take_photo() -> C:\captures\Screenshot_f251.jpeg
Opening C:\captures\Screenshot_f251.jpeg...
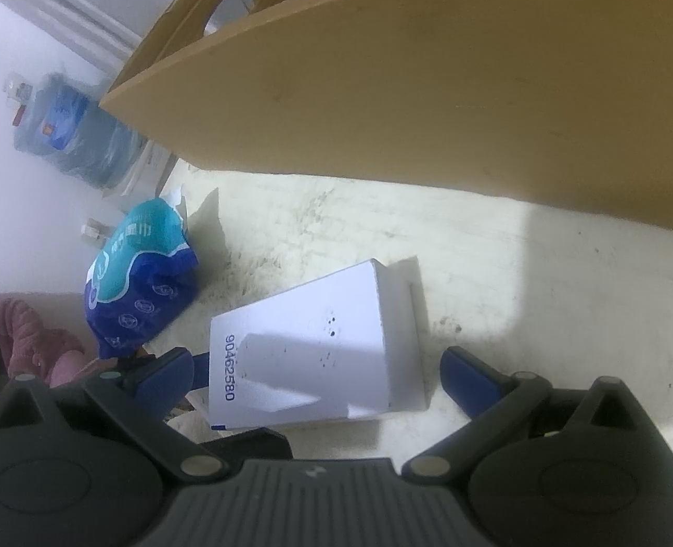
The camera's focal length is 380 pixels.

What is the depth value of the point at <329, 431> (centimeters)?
18.0cm
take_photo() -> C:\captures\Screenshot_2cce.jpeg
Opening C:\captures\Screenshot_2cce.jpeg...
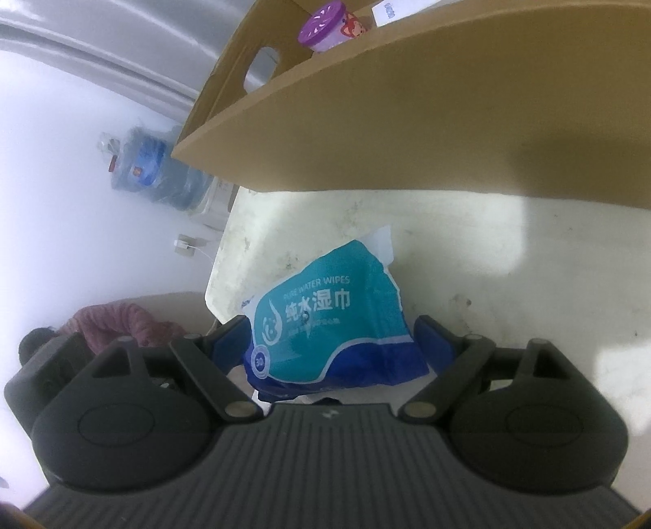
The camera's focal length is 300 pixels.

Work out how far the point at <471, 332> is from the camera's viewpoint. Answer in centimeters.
14.5cm
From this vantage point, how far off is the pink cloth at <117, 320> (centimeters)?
97.7cm
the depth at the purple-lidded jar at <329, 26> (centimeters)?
25.0cm
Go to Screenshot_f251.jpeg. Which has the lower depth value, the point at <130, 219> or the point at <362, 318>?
the point at <362, 318>
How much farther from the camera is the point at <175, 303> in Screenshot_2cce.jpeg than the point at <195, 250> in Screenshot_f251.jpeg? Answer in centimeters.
102.4cm
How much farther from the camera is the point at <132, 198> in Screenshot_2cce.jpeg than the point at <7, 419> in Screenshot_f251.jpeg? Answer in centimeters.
105.2cm
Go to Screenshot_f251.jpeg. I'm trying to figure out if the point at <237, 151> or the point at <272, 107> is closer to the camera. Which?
the point at <272, 107>
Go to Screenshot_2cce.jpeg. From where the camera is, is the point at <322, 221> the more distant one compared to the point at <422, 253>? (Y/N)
Y
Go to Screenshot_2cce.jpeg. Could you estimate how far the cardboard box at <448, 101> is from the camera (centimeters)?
8.5cm
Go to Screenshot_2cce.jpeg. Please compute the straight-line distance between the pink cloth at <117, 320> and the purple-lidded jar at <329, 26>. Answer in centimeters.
122.4cm
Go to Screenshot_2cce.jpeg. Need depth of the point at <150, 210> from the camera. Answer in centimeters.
118.5cm
